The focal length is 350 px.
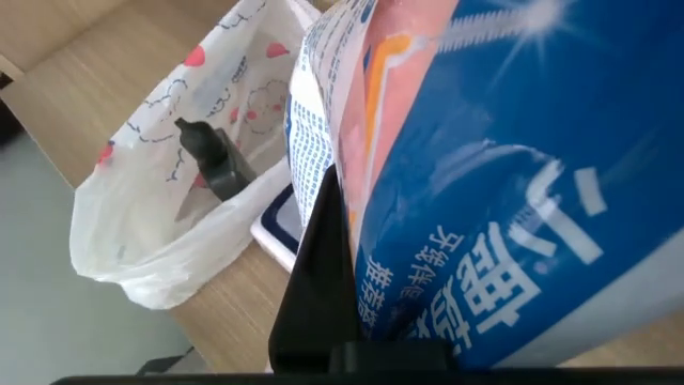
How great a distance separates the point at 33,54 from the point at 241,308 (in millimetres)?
606

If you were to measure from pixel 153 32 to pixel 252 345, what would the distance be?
53.8cm

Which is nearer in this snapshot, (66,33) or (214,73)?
(214,73)

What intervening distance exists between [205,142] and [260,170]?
0.367ft

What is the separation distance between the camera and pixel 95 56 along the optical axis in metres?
0.576

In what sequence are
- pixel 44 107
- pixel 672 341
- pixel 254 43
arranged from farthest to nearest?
pixel 44 107 → pixel 254 43 → pixel 672 341

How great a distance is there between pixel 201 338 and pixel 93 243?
137 millimetres

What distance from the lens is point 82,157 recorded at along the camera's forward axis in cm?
47.2

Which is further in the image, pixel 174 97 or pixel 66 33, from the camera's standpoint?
pixel 66 33

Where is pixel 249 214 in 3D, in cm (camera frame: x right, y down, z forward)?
(-8.6, 2.2, 33.8)

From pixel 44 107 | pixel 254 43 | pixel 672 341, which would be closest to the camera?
pixel 672 341

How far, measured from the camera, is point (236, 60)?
1.332 feet

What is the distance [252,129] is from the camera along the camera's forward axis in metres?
0.464

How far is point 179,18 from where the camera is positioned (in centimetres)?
59.9

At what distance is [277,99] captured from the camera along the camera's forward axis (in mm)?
482

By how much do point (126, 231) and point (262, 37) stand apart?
0.856 ft

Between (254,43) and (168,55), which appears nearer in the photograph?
(254,43)

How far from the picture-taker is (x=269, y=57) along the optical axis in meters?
0.439

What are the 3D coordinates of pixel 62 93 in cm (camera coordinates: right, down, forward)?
(-43.0, -15.3, 54.2)

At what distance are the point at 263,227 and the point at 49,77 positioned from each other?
1.636ft

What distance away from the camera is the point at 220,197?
361 millimetres

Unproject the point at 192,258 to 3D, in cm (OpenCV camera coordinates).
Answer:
(-14.0, 6.3, 33.4)

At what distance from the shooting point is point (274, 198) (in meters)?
0.354
